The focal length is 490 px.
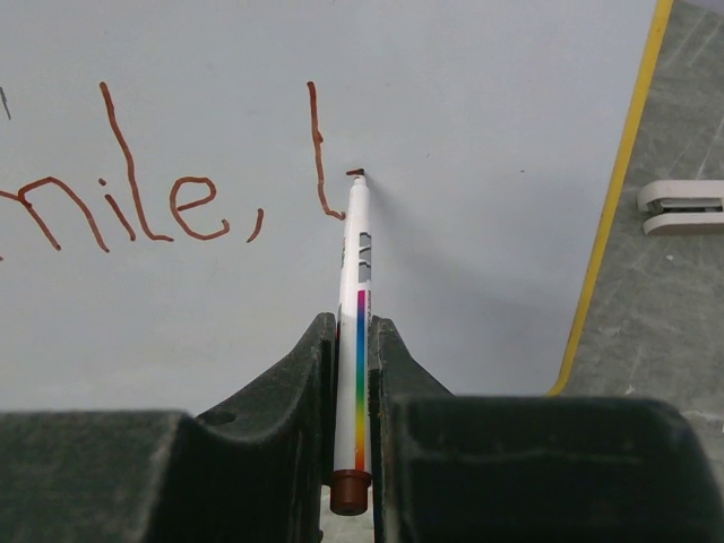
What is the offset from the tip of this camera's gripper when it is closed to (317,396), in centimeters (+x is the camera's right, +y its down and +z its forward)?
(-0.8, 0.6, -5.4)

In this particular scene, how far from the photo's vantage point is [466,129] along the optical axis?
200 millimetres

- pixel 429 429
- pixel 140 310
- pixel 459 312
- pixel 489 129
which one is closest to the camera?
pixel 429 429

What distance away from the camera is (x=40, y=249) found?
20.9 cm

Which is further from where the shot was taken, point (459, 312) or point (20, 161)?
point (459, 312)

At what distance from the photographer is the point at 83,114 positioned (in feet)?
0.592

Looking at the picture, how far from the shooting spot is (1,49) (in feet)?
0.544

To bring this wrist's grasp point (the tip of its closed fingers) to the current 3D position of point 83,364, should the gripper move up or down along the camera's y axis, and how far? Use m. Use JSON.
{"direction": "down", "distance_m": 0.029}

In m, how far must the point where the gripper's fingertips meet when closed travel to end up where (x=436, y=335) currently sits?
0.127

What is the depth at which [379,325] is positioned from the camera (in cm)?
13.8

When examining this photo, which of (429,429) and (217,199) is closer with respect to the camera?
(429,429)

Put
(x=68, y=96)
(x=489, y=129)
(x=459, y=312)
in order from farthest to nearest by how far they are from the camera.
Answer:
1. (x=459, y=312)
2. (x=489, y=129)
3. (x=68, y=96)

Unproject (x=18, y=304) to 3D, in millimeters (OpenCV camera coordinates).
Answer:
(-154, 15, 223)

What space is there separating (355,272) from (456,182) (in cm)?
8.3

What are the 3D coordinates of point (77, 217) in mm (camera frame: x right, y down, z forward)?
(-116, -22, 203)

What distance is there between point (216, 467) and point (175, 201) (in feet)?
0.585

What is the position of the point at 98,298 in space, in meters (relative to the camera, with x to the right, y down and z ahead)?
(-0.120, 0.012, 0.227)

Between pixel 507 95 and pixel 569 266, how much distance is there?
0.334ft

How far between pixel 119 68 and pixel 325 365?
0.440 feet

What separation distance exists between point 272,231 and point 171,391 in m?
0.115

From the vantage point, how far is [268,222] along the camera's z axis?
8.45 inches

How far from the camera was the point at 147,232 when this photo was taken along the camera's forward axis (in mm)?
210

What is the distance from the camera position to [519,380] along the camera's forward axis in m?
0.301

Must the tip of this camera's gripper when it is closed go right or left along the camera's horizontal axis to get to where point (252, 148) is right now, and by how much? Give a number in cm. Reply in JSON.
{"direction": "left", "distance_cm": 4.2}

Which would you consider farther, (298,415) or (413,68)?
(413,68)

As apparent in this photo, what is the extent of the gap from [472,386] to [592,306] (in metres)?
0.140

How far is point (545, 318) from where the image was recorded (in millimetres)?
271
